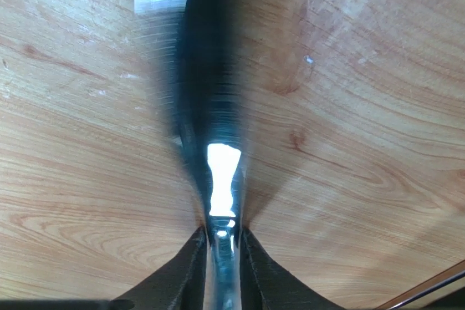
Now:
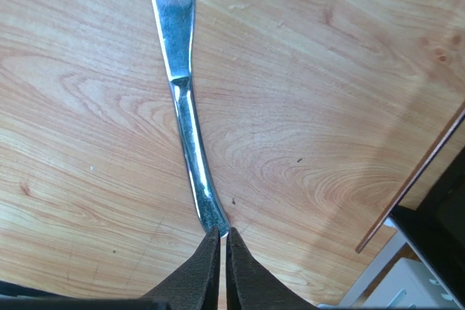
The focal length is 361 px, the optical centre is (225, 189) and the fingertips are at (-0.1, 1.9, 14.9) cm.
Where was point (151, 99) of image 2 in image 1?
[37, 215]
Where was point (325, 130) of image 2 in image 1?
[288, 252]
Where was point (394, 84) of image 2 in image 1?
[401, 215]
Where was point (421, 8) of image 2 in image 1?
out of view
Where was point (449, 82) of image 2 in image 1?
out of view
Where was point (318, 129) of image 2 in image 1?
[278, 250]
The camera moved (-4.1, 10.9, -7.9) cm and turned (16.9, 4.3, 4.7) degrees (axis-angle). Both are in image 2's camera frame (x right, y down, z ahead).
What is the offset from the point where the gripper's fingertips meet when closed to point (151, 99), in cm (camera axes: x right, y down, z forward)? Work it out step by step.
Same point in image 1: (37, 215)
Lens distortion: small
Without the rotation = (37, 215) rotated by (-16.9, -4.3, -4.7) degrees = (-8, 351)
Disparity in y = 351 - 99 = 252 px
Pixels from centre = 351 - 189 = 162 px
Depth = (focal length * move down - pixels from centre * move ahead) / disparity = (361 * 10.9 - 162 * (-7.9)) / 252 = (3934.9 - (-1279.8)) / 252 = 5214.7 / 252 = 20.7 cm
Right of the camera = (x - centre x) * depth / focal length = (151 - 225) * 20.7 / 361 = -4.2 cm
Down from the camera = (y - centre y) * depth / focal length = (99 - 189) * 20.7 / 361 = -5.2 cm
Offset = (right, down, depth) - fingertips = (-4.2, -5.2, 20.7) - (-0.1, 1.9, 14.9) = (-4.1, -7.1, 5.8) cm
Between the fingers? no
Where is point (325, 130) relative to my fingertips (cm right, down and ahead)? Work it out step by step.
Same point in image 1: (288, 252)
Lens distortion: small
Without the rotation = (288, 252) rotated by (-16.9, -4.3, -4.7) degrees = (275, 365)
Disparity in y = 365 - 130 = 235 px
Pixels from centre = 365 - 189 = 176 px
Depth = (focal length * move down - pixels from centre * move ahead) / disparity = (361 * 10.9 - 176 * (-7.9)) / 235 = (3934.9 - (-1390.4)) / 235 = 5325.3 / 235 = 22.7 cm
Right of the camera = (x - centre x) * depth / focal length = (325 - 225) * 22.7 / 361 = 6.3 cm
Down from the camera = (y - centre y) * depth / focal length = (130 - 189) * 22.7 / 361 = -3.7 cm
Offset = (right, down, depth) - fingertips = (6.3, -3.7, 22.7) - (-0.1, 1.9, 14.9) = (6.4, -5.6, 7.8) cm
Between the fingers? no
